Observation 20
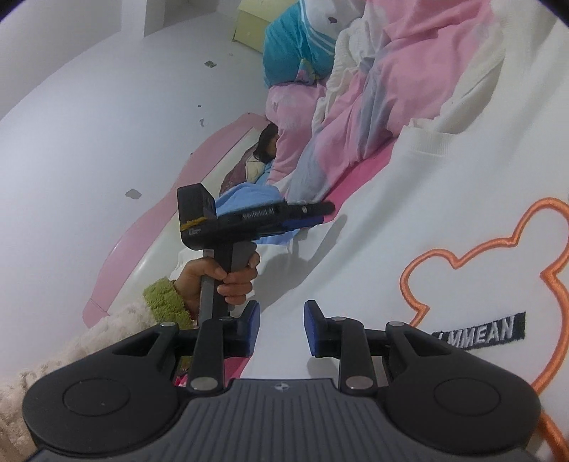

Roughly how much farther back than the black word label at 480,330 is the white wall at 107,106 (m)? 1.199 meters.
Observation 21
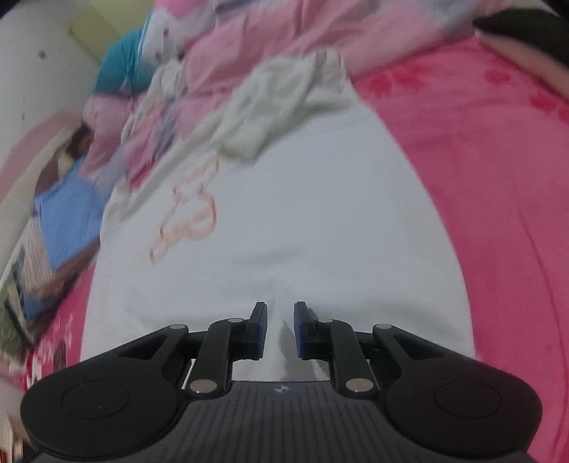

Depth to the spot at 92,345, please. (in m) 0.305 meters.
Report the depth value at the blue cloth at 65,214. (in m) 0.541 meters.
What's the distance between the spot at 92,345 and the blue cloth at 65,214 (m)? 0.435 meters.
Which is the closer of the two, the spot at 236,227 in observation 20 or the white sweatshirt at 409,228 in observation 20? The white sweatshirt at 409,228 in observation 20.
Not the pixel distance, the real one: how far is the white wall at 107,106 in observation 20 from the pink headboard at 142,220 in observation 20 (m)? 0.923 meters.
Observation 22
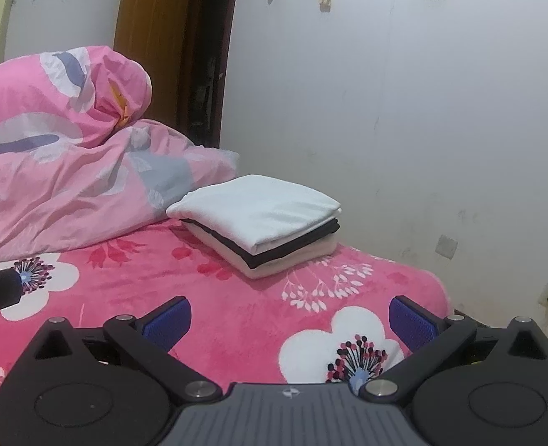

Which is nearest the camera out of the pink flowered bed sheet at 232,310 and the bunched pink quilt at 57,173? The pink flowered bed sheet.
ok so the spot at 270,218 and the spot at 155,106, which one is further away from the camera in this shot The spot at 155,106.
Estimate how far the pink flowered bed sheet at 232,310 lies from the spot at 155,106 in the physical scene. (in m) 2.454 meters.
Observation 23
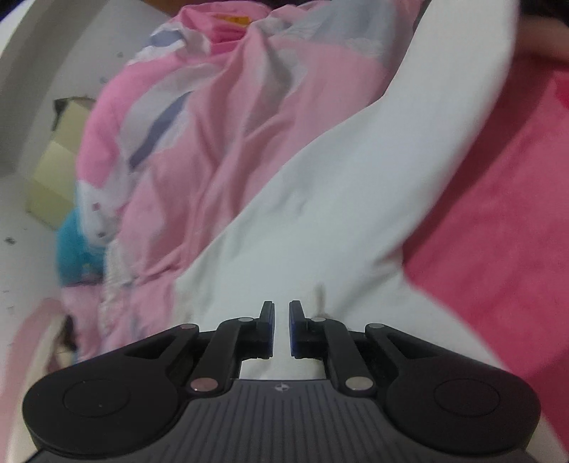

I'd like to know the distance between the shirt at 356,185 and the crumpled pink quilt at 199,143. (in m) 0.247 meters.
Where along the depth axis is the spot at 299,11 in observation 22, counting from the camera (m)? 1.417 meters.
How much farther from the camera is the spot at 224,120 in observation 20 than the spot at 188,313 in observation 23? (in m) 1.175 meters.
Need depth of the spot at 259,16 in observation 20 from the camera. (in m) 1.454 meters.
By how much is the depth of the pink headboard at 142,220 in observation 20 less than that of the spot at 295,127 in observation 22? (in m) 0.493 meters.
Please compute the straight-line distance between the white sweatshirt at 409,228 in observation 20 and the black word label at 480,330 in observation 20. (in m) 0.103 meters.
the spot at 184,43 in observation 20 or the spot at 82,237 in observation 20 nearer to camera The spot at 82,237 in observation 20.
